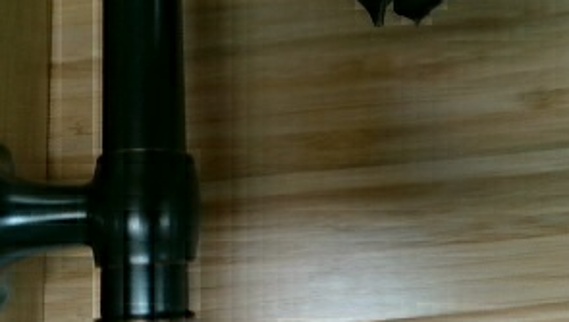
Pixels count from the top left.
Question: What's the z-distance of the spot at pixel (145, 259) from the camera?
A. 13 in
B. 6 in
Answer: B

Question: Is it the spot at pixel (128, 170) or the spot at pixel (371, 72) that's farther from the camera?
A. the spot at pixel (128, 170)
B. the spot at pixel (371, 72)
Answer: B

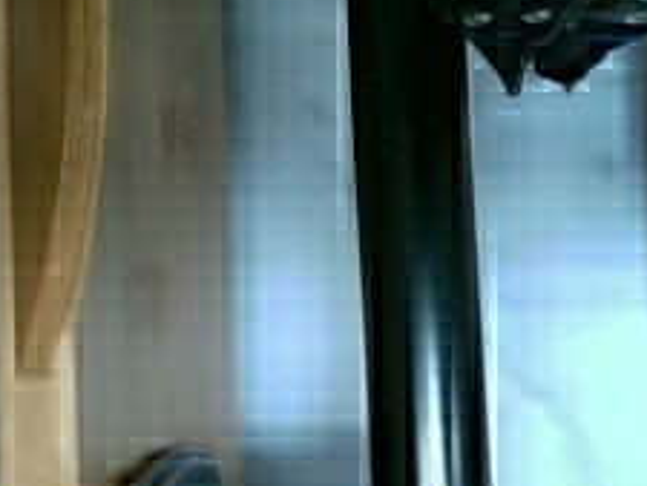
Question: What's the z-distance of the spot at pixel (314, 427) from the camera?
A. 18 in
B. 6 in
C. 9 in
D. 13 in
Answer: C

